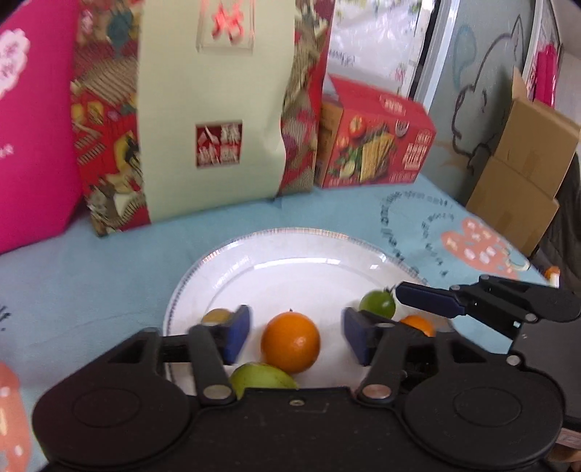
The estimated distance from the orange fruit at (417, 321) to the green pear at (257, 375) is 4.5in.
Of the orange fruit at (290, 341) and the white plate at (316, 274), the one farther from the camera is the white plate.
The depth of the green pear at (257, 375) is 4.7in.
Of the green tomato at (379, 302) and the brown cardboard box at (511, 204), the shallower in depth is the green tomato.
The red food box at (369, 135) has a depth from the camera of 12.8in.
